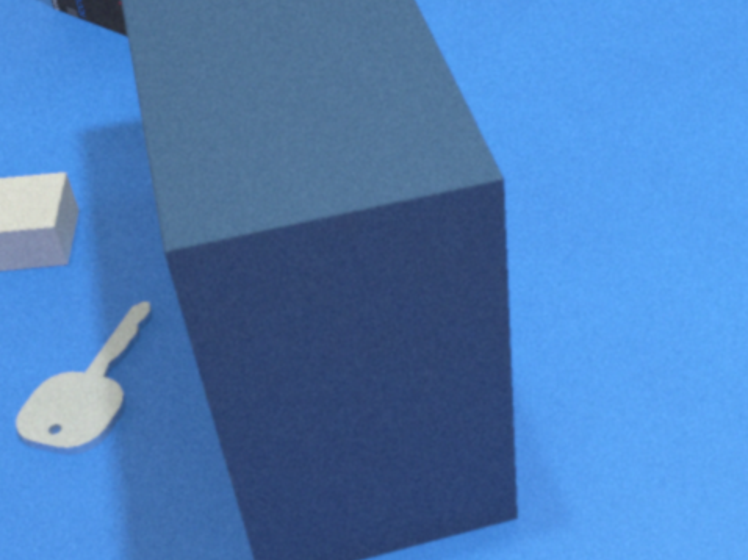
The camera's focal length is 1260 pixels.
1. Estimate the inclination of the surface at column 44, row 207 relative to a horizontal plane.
0 deg.
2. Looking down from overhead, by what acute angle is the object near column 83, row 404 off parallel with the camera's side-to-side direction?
69 deg.
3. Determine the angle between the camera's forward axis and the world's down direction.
48 deg.
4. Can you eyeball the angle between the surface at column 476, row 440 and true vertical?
0 deg.
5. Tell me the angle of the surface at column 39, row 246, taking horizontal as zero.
90 deg.
